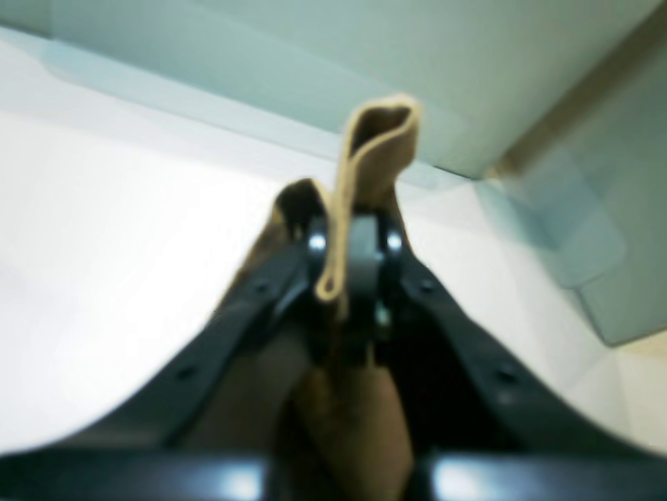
[INFO] pixel (x=420, y=76) z distance from camera: 51 cm
[INFO] camera range to pixel (x=270, y=42): 45 cm
[INFO] pixel (x=303, y=156) camera range: 50 cm
